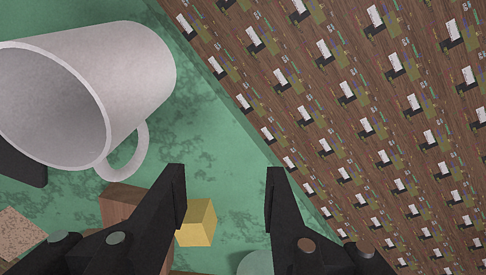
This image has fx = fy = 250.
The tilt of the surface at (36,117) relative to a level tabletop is 90 deg.
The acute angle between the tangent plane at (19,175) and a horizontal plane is 0 deg.
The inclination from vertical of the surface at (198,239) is 90 deg.
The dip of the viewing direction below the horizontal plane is 59 deg.
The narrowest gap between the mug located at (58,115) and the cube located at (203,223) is 3.6 in.
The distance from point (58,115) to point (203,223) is 6.8 in.
